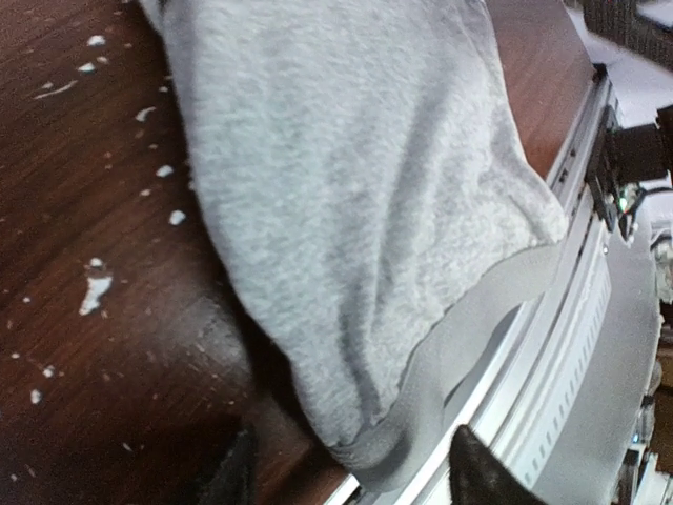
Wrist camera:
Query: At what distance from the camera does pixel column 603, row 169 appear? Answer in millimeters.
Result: around 270mm
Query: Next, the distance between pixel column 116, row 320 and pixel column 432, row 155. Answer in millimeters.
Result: around 116mm
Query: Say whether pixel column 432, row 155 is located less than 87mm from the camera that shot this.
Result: no
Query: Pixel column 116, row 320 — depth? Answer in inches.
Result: around 3.0in
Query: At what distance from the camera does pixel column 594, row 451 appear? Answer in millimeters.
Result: around 285mm
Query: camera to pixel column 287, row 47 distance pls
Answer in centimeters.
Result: around 8.7cm
